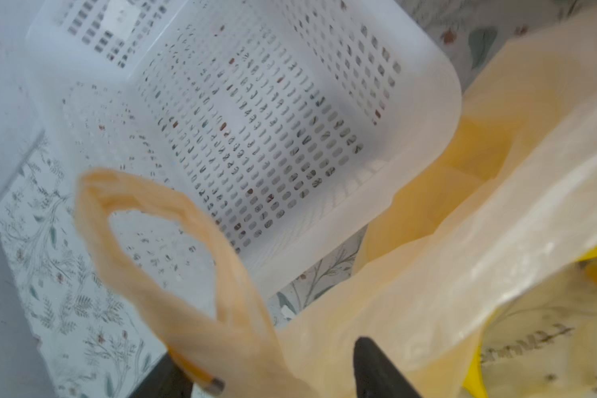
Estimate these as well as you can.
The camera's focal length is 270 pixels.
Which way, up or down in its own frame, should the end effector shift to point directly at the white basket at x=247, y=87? up
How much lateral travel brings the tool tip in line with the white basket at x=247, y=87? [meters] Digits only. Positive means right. -0.034
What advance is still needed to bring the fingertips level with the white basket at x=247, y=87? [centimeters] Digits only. 24.5
